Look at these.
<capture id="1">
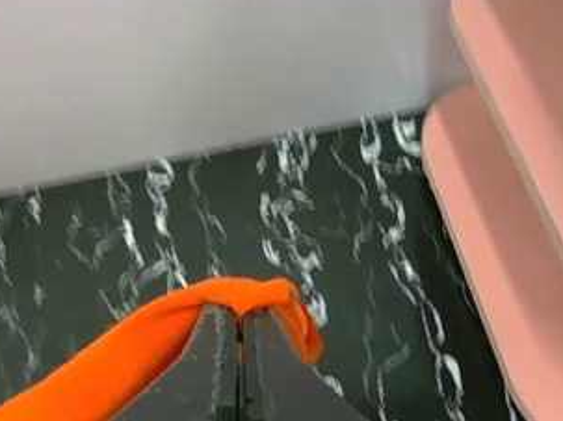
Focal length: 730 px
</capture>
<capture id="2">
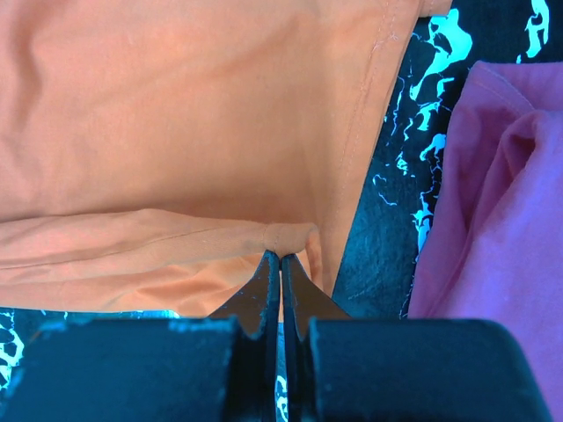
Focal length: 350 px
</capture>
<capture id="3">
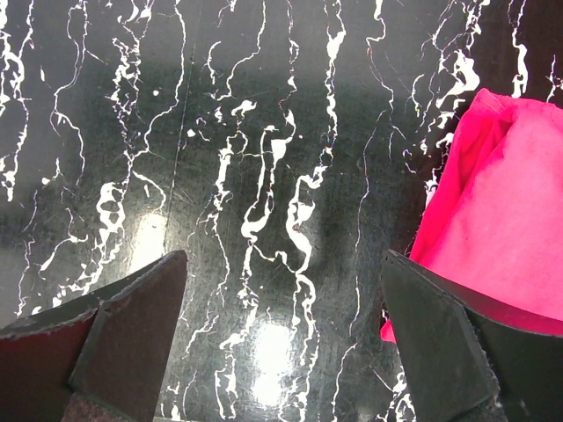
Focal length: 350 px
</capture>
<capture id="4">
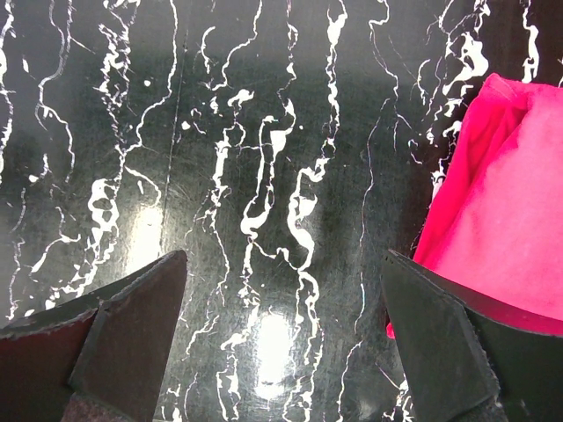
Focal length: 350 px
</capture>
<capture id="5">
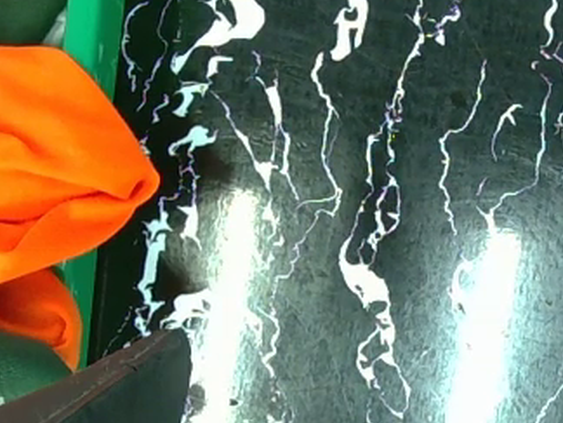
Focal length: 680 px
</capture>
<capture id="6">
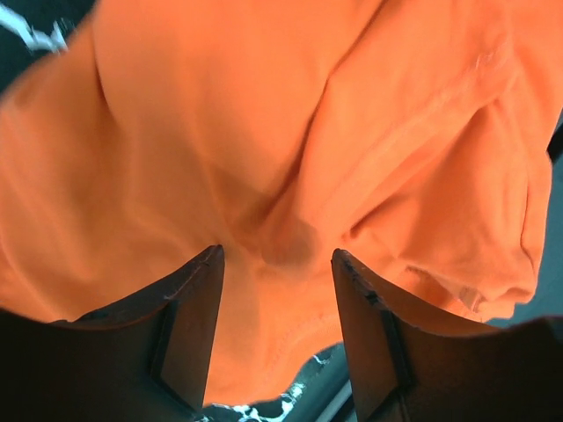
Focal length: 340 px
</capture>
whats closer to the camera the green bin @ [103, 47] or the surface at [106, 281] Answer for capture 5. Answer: green bin @ [103, 47]
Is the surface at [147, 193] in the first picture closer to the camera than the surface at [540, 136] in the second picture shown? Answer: no
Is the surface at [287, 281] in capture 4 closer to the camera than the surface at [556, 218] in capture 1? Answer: yes
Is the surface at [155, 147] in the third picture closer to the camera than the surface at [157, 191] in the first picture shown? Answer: yes
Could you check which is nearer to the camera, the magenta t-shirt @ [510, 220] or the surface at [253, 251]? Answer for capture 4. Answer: magenta t-shirt @ [510, 220]
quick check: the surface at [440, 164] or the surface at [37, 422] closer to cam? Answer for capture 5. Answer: surface at [37, 422]
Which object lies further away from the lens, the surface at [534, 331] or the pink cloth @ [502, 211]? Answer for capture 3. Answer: pink cloth @ [502, 211]
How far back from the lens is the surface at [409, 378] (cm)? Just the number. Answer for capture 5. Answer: 31.6
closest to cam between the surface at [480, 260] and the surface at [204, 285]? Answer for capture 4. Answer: surface at [480, 260]
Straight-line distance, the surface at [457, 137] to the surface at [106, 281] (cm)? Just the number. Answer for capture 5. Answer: 17.8
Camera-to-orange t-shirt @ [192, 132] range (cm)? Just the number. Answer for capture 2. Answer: 22.0
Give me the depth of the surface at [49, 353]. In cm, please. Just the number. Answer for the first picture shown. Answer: 64.7
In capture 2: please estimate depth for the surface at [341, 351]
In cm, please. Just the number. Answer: 3.2
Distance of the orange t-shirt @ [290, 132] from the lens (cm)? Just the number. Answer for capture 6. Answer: 15.3
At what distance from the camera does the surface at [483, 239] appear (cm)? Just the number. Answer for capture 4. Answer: 24.8
